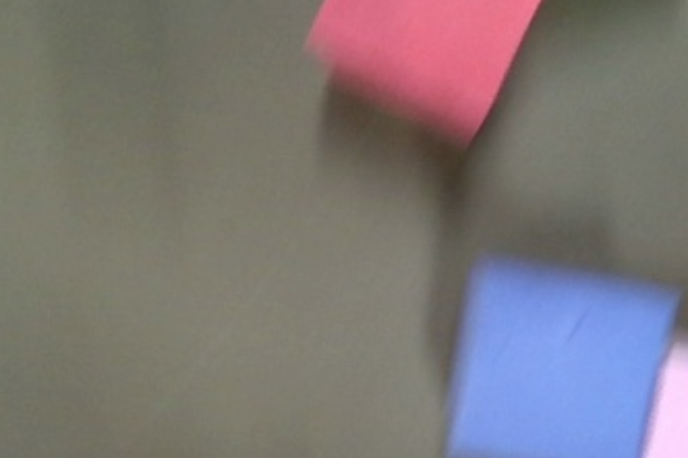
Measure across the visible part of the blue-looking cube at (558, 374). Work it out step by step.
True size ≈ 6.2 cm
Edges: (457, 356), (653, 391)
Size in the image = sqrt((653 - 457)^2 + (391 - 356)^2) = 199 px
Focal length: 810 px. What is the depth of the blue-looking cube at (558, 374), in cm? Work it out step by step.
Distance from the camera = focal length * true size / size in the image = 810 * 6.2 / 199 = 25.2 cm
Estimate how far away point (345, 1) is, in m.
0.242
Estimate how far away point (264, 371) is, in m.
0.315
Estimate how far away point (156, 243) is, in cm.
31.2
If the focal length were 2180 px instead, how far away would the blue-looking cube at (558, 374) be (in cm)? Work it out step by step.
Distance from the camera = focal length * true size / size in the image = 2180 * 6.2 / 199 = 67.9 cm
